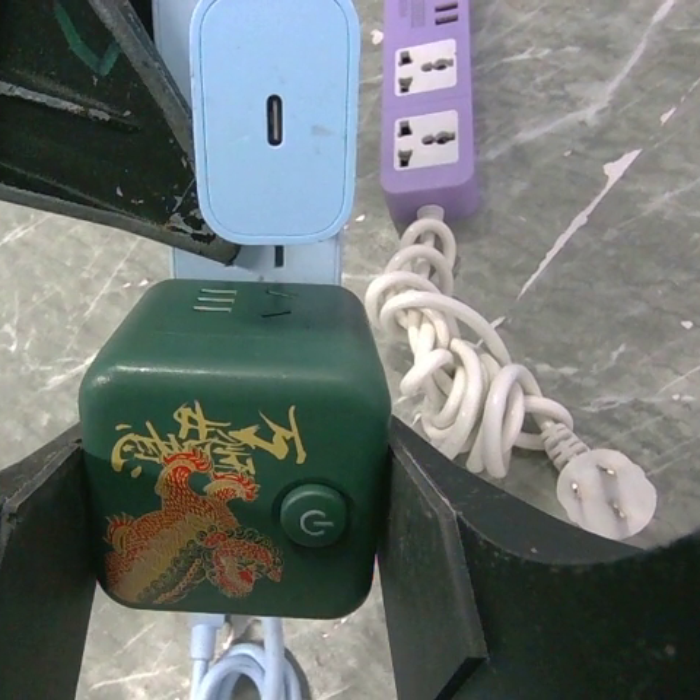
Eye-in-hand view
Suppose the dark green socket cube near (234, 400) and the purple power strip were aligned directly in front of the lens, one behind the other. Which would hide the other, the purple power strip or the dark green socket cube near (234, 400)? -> the dark green socket cube
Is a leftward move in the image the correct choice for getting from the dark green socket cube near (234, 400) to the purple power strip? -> no
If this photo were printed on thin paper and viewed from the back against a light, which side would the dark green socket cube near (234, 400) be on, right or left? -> right
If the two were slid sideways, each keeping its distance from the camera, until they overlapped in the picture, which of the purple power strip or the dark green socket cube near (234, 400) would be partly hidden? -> the purple power strip
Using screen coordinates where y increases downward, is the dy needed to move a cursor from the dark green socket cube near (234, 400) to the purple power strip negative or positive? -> negative
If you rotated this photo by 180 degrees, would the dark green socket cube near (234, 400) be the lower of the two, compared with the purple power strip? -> no
